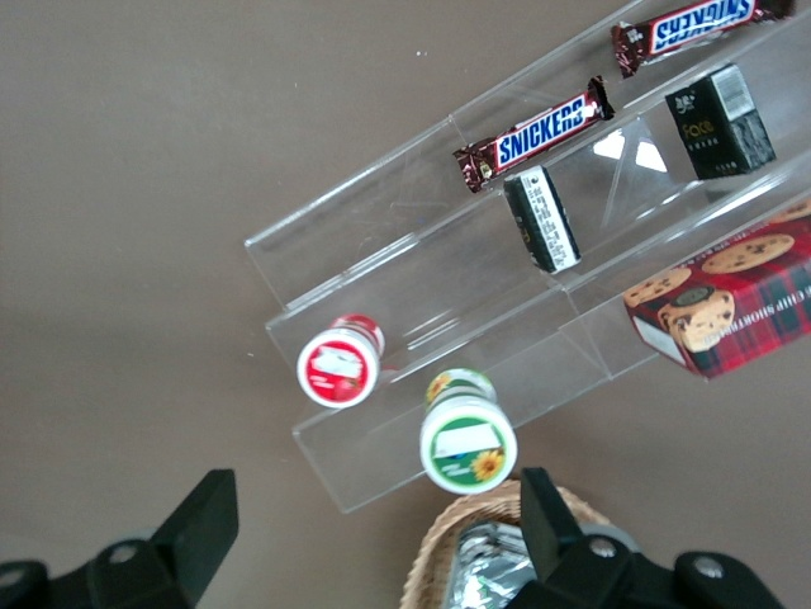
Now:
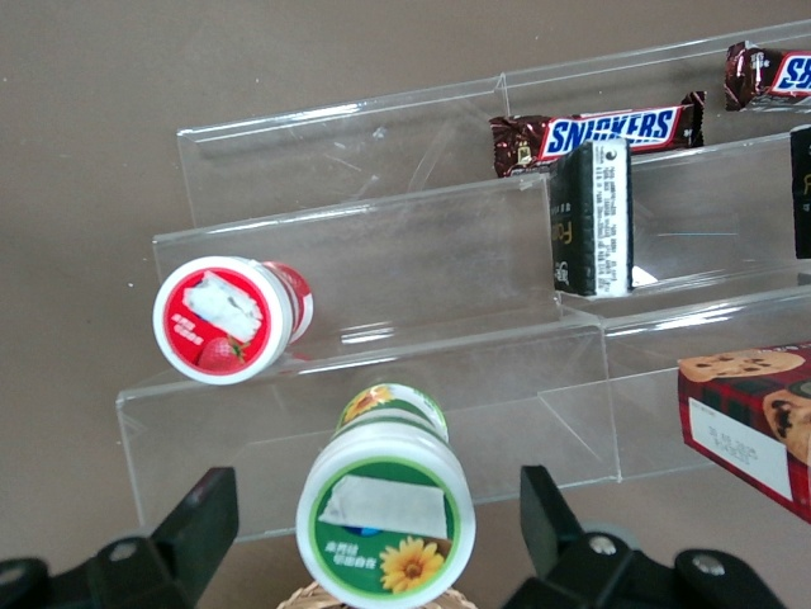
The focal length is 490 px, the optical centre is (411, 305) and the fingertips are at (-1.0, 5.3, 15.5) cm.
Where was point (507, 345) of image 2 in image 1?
[510, 322]
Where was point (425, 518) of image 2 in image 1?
[486, 440]
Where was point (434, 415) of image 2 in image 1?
[478, 380]
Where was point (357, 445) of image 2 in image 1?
[440, 416]
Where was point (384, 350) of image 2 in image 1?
[438, 349]
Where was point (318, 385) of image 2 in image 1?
[406, 384]
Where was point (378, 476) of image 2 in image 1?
[455, 427]
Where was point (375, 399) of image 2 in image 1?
[441, 384]
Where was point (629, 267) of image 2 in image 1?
[572, 244]
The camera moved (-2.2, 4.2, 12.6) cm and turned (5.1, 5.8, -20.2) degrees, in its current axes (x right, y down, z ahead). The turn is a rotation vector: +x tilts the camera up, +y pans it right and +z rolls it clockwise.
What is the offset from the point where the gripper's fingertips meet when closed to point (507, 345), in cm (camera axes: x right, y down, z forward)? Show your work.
Same point in image 1: (510, 322)
Lens distortion: small
Without the rotation = (510, 322) rotated by (-5.1, -5.8, 20.2) degrees = (441, 389)
Disparity in x = 441 - 507 = -66 px
Pixels from centre = 441 - 411 = 30 px
Depth = (focal length × move right - pixels from centre × move ahead) / disparity = (490 × (-2.2) - 30 × 12.6) / (-66) = (-1078 - 378) / (-66) = -1456 / (-66) = 22.1 cm
Right of the camera = (x - centre x) × depth / focal length = (507 - 411) × 22.1 / 490 = 4.3 cm
Down from the camera = (y - centre y) × depth / focal length = (345 - 305) × 22.1 / 490 = 1.8 cm
Offset = (right, down, depth) - fingertips = (4.3, 1.8, 22.1) - (-1.0, 5.3, 15.5) = (5.3, -3.5, 6.6) cm
Would the fingertips close on that exact spot? no
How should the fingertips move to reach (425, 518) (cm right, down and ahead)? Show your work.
Same point in image 1: (486, 440)
Lens distortion: small
Without the rotation = (486, 440) rotated by (-5.1, -5.8, 20.2) degrees = (378, 496)
Disparity in x = 378 - 425 = -47 px
Pixels from centre = 378 - 411 = -33 px
Depth = (focal length × move right - pixels from centre × move ahead) / disparity = (490 × (-2.2) - (-33) × 12.6) / (-47) = (-1078 - (-415.8)) / (-47) = -662.2 / (-47) = 14.1 cm
Right of the camera = (x - centre x) × depth / focal length = (425 - 411) × 14.1 / 490 = 0.4 cm
Down from the camera = (y - centre y) × depth / focal length = (518 - 305) × 14.1 / 490 = 6.1 cm
Offset = (right, down, depth) - fingertips = (0.4, 6.1, 14.1) - (-1.0, 5.3, 15.5) = (1.4, 0.8, -1.4) cm
Would the fingertips close on that exact spot? yes
